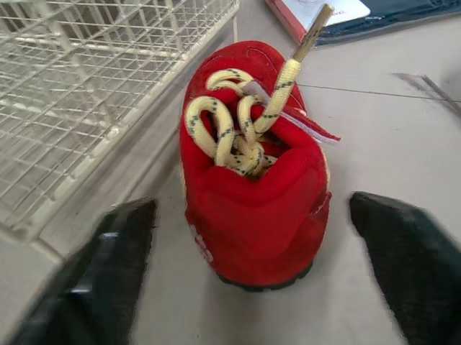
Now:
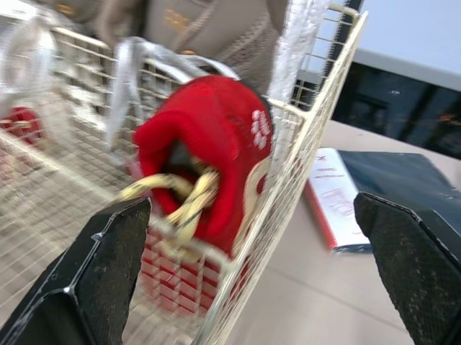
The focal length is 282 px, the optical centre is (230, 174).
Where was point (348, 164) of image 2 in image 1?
out of view
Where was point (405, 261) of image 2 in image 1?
on the gripper
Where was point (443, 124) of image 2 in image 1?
out of view
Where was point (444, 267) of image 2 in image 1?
on the gripper
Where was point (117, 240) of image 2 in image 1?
on the gripper
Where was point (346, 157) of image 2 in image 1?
out of view
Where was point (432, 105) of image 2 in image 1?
out of view
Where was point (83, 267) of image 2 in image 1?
on the gripper
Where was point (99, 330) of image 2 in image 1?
on the gripper
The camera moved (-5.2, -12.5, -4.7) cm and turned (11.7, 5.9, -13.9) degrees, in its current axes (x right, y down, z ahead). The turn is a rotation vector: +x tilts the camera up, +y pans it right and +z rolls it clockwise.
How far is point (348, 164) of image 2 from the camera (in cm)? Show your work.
Match in image 1: out of view, so can't triangulate
Depth by eye: about 39.3 cm
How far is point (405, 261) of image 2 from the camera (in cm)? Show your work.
Match in image 1: it moves with the camera, so can't triangulate
Depth by eye: about 7.4 cm
